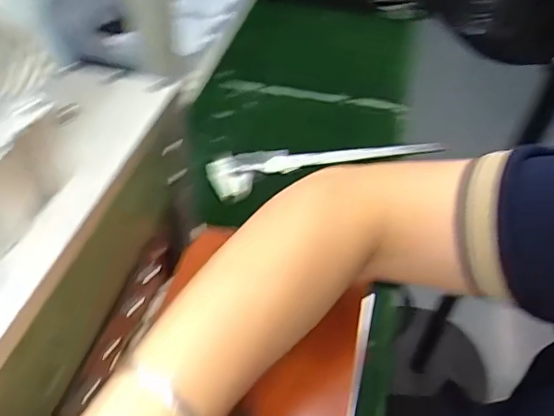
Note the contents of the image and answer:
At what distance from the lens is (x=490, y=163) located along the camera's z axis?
0.290 metres

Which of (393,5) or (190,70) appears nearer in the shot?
(190,70)

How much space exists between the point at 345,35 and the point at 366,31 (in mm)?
39

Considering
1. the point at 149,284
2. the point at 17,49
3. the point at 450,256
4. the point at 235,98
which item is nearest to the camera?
the point at 450,256

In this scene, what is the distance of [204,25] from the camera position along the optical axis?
2.800ft

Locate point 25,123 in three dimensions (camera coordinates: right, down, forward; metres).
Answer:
(-0.105, -0.035, 0.214)

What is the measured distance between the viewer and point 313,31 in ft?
3.157

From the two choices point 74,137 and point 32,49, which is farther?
point 32,49

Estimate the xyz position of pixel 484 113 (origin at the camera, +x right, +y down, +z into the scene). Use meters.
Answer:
(0.295, -0.134, 0.735)

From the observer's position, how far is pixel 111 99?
306 mm

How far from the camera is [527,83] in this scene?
713 millimetres

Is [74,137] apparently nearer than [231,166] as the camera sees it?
Yes

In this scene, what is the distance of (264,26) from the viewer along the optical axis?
0.959 m

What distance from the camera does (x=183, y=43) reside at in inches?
34.39

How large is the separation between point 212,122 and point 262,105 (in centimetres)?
8.7

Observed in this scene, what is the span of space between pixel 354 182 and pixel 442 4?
69.5 cm

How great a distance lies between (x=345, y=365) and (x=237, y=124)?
433 mm

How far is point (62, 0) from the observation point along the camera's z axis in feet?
3.102

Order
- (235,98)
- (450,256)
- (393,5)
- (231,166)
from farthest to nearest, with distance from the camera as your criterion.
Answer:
(393,5), (235,98), (231,166), (450,256)

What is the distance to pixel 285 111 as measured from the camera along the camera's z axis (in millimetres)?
742

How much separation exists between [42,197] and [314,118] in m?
0.550

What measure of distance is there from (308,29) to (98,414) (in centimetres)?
87.4

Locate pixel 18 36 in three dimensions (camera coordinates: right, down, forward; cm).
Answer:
(-23.1, -15.3, 46.1)
